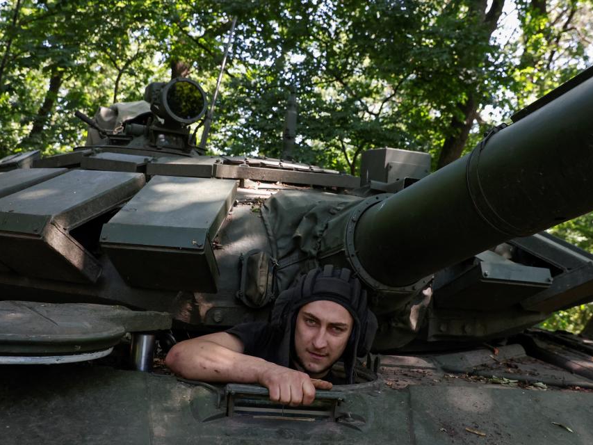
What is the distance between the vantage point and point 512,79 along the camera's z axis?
12.5 m

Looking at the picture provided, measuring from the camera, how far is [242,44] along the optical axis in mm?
13441

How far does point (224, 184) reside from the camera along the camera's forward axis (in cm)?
456

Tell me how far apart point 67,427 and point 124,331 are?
486mm

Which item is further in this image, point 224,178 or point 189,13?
point 189,13

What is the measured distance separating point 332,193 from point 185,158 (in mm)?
1323

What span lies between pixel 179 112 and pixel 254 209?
187 cm

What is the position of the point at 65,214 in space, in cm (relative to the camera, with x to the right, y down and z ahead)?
(-136, -5, 380)

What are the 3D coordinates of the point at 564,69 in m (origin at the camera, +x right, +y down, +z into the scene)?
(6.28, -3.58, 14.84)

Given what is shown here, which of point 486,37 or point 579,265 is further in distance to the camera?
point 486,37

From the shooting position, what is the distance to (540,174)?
248cm

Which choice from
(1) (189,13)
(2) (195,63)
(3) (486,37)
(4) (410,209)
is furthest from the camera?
(2) (195,63)

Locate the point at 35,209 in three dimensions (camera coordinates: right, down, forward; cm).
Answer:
(-154, -8, 381)

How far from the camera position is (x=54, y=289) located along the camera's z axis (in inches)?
160

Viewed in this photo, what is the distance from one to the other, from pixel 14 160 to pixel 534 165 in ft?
16.9

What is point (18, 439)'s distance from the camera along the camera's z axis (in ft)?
7.57

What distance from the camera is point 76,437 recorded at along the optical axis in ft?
7.84

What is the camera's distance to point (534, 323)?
512 centimetres

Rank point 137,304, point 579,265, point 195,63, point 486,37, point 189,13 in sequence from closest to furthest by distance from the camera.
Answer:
point 137,304
point 579,265
point 486,37
point 189,13
point 195,63

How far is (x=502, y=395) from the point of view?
128 inches

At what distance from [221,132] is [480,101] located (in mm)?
6285

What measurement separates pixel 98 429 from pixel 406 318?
238 centimetres

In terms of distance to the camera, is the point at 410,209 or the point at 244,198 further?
the point at 244,198
